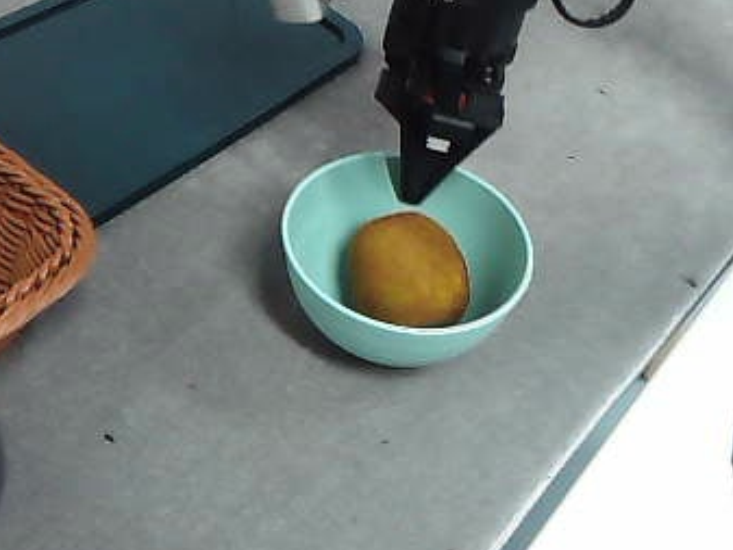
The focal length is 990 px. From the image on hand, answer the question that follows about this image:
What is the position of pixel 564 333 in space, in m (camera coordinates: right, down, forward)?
(0.102, 0.030, 0.513)

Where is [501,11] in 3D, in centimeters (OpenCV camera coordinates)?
(5.9, -11.5, 42.4)

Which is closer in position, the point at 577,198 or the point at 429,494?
the point at 429,494

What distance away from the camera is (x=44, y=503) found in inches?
16.36

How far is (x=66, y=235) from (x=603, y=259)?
0.29 m

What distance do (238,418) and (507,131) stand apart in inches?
10.29

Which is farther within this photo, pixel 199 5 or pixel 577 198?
pixel 199 5

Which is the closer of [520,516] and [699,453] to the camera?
[520,516]

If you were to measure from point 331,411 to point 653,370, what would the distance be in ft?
0.56

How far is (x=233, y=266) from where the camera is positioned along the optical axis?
1.667 ft

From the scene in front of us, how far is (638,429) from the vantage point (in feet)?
1.59

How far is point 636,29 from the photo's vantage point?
27.42 inches

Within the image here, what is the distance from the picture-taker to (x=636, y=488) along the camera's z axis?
46.5 centimetres

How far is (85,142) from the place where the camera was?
21.35 inches

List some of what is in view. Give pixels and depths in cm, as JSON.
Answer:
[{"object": "flat dark teal rectangular plate", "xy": [138, 57], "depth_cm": 59.3}, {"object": "brownish-orange fruit", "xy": [405, 266], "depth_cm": 46.5}]

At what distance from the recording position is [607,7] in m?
0.71

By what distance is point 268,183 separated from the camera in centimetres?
54.7
